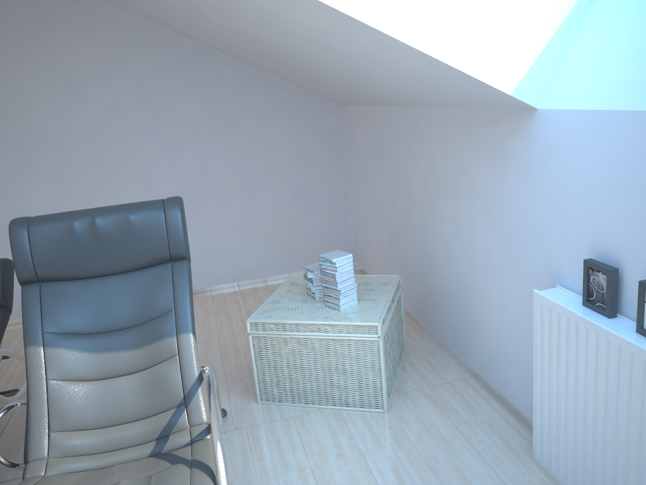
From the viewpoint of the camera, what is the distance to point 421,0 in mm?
2049

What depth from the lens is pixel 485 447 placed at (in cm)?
259

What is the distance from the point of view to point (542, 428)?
7.75 feet

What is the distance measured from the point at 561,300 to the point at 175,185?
3499 mm

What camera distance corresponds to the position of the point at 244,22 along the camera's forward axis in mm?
2913

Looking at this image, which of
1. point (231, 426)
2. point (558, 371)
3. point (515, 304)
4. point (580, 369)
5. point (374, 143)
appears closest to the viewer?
point (580, 369)

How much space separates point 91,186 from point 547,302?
12.4 feet

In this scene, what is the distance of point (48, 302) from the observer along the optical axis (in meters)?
2.38

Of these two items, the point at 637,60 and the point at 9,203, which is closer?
the point at 637,60

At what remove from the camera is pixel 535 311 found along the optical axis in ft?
7.47

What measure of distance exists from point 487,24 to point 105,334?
78.4 inches

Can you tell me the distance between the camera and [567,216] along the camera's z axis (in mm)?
2187

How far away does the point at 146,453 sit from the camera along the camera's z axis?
7.12 ft

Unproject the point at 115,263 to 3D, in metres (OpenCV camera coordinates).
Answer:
(-0.92, 0.09, 2.48)

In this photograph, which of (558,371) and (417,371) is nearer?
(558,371)

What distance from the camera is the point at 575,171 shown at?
6.89ft

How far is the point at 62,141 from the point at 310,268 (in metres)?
2.60

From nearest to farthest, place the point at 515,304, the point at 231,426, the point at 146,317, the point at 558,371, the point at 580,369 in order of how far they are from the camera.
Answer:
1. the point at 580,369
2. the point at 558,371
3. the point at 146,317
4. the point at 515,304
5. the point at 231,426

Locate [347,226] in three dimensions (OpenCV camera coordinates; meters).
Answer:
(0.23, -0.15, 5.27)

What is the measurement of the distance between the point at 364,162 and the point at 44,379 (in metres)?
3.05

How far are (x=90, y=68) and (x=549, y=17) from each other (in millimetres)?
3568

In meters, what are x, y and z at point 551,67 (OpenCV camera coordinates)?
(0.91, -0.70, 2.23)
